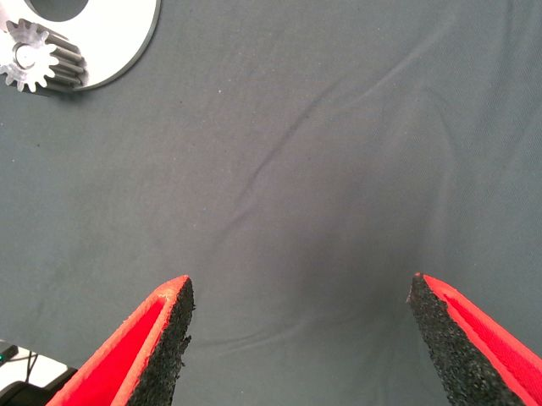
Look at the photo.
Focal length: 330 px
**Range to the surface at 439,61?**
0.219 m.

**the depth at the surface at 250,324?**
0.259 m.

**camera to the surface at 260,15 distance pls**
0.219 m.

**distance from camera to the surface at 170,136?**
0.235 m.

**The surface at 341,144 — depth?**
0.232 m.

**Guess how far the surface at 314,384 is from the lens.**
0.266 m.

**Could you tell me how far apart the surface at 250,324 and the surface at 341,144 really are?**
0.156 m.

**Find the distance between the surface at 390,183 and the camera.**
0.235 m.

